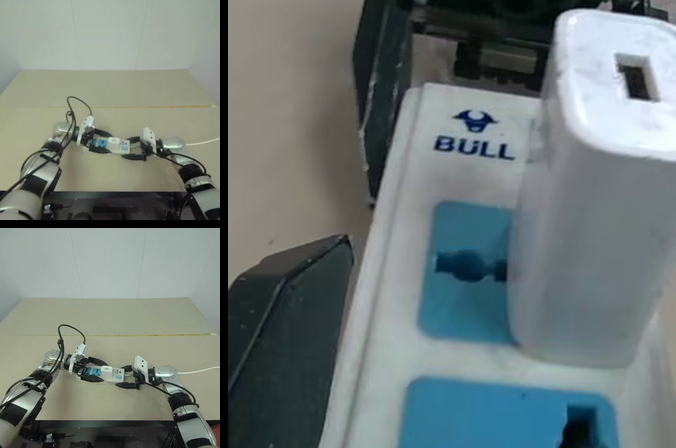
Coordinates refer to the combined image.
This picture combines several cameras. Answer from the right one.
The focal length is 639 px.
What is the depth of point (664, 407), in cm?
10.5
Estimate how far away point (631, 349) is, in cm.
10.7
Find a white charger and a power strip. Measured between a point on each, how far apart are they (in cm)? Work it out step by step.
White charger: at (617, 200), depth ≈ 8.7 cm
Power strip: at (464, 306), depth ≈ 11.3 cm
Difference in the image plane ≈ 2.9 cm
Depth difference = 11.3 - 8.7 = 2.6 cm
Distance = √(difference in the image plane² + depth difference²) = √(2.9² + 2.6²) = 3.9 cm
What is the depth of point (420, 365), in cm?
10.4
